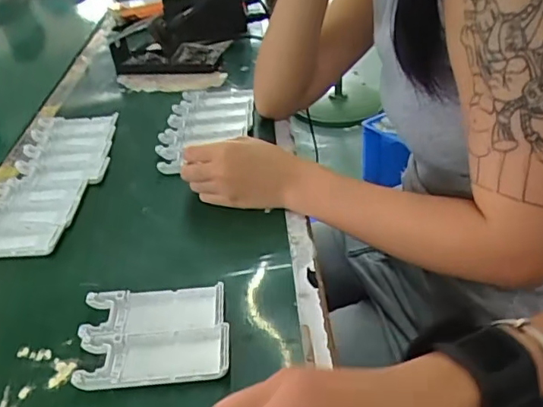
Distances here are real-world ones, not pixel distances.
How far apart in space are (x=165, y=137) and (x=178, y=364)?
13.55 inches

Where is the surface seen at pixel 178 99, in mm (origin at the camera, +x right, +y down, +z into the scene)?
(-129, -145, 732)

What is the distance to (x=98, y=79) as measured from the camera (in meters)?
0.832

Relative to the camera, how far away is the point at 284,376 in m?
0.228

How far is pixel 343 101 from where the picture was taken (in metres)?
2.445

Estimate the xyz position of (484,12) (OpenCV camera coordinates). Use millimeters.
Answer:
(139, -125, 350)

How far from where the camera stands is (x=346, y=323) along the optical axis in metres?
0.602

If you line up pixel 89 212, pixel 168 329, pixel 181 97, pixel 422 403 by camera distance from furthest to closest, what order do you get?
pixel 181 97 → pixel 89 212 → pixel 168 329 → pixel 422 403

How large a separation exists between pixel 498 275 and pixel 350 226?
0.411 ft

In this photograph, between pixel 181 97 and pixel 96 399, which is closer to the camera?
pixel 96 399

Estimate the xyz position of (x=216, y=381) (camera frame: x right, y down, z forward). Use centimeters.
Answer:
(-3.7, 11.8, 35.0)

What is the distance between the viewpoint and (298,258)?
44.9cm

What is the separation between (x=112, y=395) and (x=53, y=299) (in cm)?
11.0

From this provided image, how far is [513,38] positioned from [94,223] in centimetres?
39.9

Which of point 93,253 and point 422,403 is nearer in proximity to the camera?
point 422,403

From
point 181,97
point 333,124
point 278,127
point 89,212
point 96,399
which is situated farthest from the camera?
point 333,124

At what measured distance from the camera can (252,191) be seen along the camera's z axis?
496mm

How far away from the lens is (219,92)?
30.03 inches

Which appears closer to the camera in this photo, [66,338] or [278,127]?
[66,338]

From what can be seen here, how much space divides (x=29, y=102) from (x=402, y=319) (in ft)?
4.484

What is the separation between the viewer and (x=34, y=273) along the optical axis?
0.452 m

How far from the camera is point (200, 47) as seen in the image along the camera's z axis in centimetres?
88.0

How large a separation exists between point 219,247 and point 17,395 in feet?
0.673
